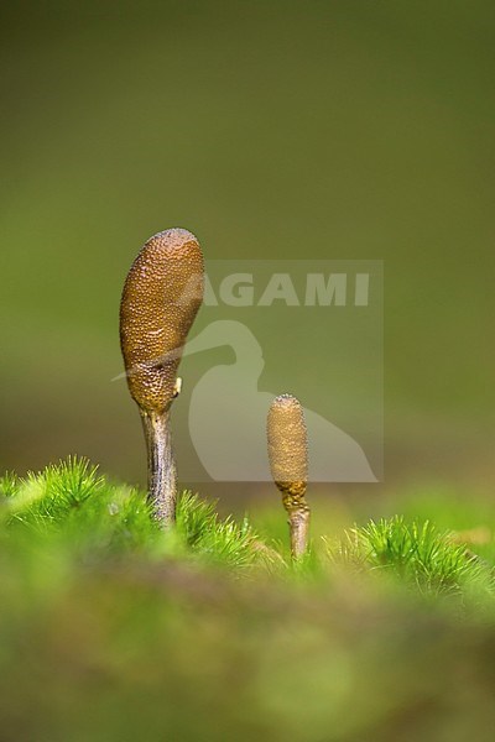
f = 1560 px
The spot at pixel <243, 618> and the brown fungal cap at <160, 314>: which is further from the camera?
the brown fungal cap at <160, 314>
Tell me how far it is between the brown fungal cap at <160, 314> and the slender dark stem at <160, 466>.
21 mm
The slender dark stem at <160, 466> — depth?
186 mm
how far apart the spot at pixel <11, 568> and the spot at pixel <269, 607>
22 mm
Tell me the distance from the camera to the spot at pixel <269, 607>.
126 mm
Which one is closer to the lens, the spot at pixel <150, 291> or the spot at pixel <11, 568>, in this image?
the spot at pixel <11, 568>
